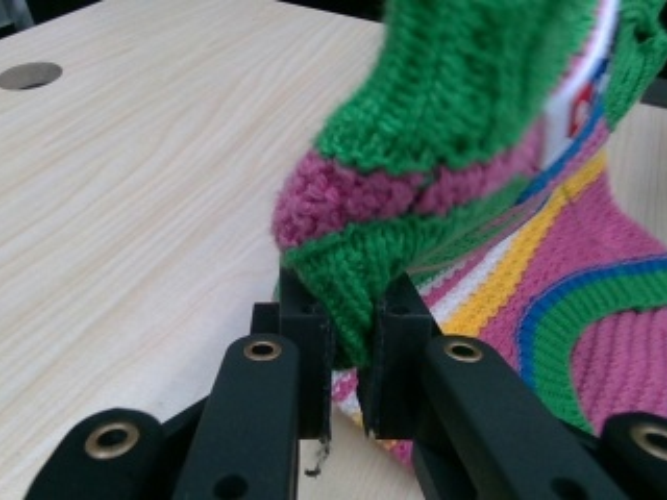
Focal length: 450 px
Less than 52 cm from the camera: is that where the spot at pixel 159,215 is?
yes

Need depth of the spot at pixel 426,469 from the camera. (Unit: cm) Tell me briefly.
About 7.3 cm.

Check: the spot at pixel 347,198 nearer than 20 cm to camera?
yes

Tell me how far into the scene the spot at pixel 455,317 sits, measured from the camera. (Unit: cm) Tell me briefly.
20.0 cm from the camera.

